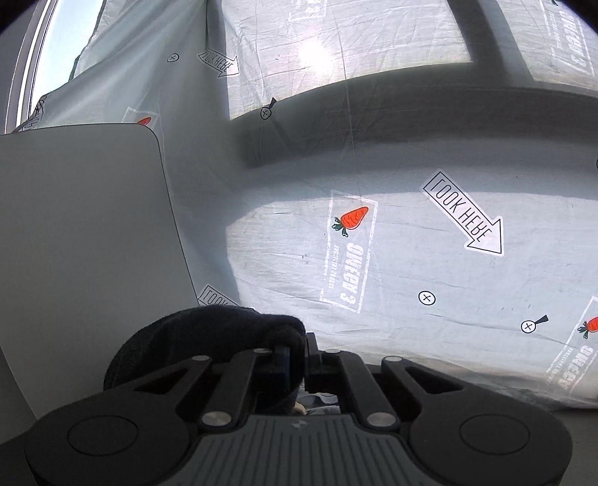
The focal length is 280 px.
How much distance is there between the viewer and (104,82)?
1.143 feet

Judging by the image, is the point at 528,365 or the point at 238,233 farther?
the point at 238,233

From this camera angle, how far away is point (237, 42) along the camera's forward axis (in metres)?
0.44

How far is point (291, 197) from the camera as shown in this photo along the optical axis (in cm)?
49.2

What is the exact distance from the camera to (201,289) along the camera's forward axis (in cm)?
54.6

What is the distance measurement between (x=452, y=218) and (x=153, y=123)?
576 millimetres

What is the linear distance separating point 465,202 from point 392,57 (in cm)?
24.6

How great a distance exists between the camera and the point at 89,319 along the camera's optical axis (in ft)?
1.13

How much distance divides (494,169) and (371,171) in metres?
0.19

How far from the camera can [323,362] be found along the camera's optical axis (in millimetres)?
104

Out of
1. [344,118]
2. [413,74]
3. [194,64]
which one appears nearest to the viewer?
[413,74]

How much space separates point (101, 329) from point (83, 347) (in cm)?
4.4

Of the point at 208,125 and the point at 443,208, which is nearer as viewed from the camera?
the point at 443,208

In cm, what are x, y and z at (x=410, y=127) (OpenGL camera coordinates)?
(16.1, 20.8, -34.0)

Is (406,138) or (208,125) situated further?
(208,125)

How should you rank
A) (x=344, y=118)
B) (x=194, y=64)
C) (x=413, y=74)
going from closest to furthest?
(x=413, y=74) → (x=344, y=118) → (x=194, y=64)

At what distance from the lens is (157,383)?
77 mm

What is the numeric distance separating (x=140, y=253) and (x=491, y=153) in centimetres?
57.3

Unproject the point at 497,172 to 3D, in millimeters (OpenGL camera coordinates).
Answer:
(270, 136, -291)

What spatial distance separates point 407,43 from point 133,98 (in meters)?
0.52

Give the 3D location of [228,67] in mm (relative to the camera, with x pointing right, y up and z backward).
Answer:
(-151, 442, -470)

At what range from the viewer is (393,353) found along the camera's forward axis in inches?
19.92

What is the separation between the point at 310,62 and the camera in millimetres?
384
